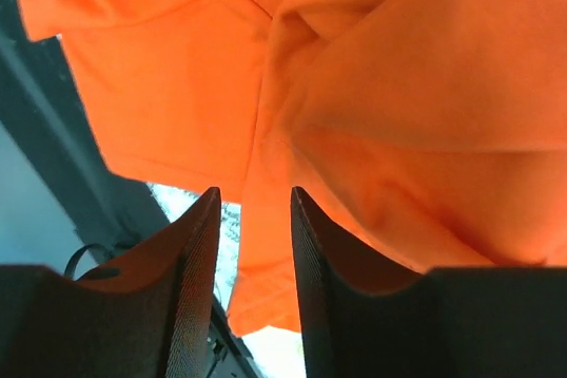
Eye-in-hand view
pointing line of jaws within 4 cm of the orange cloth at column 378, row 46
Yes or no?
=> No
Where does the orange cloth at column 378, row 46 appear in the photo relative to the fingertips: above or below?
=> Above
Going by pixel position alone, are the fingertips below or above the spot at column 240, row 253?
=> Above
